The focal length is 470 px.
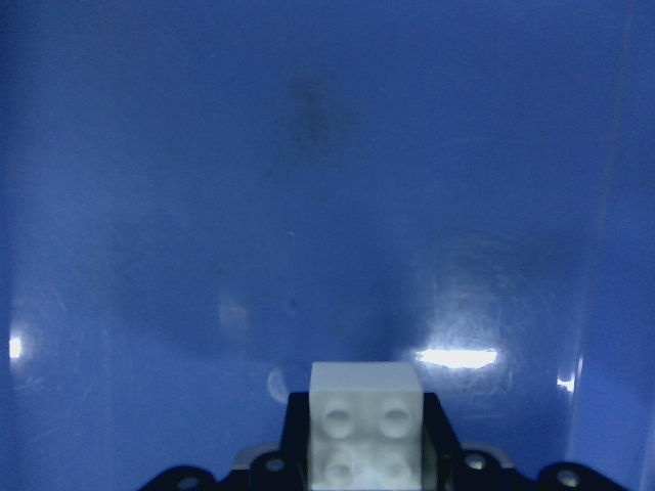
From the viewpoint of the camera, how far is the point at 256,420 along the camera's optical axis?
17.0 cm

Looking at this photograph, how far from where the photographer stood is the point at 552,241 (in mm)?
165

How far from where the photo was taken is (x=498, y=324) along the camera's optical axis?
168mm

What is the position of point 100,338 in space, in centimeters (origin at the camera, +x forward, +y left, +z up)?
(16.3, 8.0, -3.2)

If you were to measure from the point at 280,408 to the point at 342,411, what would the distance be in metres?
0.044

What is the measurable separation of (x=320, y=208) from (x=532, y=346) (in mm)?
91

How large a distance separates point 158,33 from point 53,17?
0.106 ft

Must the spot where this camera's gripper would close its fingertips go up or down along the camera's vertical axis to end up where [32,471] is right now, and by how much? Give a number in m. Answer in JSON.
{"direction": "down", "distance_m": 0.023}

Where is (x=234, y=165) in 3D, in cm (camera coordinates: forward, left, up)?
(15.6, 3.2, 2.6)

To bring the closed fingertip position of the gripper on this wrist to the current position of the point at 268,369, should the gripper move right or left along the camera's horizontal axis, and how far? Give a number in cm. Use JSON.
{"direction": "left", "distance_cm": 3.4}

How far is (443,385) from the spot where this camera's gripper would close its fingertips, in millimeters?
31

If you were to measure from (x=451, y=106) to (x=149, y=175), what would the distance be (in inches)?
4.01

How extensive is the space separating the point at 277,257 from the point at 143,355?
5.8 centimetres

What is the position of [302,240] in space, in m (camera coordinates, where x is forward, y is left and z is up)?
(0.161, 0.010, 0.001)

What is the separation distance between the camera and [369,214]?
0.160m

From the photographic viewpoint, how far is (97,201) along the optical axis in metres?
0.156

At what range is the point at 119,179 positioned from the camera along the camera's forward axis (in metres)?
0.155

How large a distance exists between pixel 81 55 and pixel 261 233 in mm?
80

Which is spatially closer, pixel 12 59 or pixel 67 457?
pixel 12 59

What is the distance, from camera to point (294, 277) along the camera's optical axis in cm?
16.2

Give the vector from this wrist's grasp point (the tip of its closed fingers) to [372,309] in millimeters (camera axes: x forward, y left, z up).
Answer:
(4, -2, 36)

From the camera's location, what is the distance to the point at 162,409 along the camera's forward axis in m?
0.168

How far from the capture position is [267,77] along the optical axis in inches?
6.00
